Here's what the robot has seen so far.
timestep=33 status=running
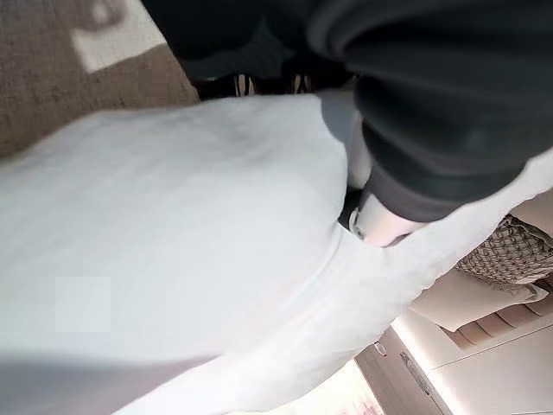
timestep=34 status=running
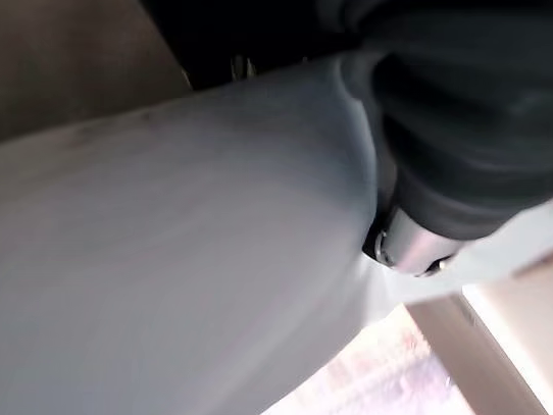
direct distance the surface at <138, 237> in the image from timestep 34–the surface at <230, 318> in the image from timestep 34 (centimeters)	5.6
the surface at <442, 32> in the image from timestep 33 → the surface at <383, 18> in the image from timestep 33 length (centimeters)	2.4
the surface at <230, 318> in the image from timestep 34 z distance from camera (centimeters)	15.2
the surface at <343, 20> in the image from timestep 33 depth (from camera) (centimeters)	11.3
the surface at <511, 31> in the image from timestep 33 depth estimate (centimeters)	9.5
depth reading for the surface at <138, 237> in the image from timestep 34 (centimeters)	14.5
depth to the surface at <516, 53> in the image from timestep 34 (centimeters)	6.6
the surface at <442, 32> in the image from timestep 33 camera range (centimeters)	10.5
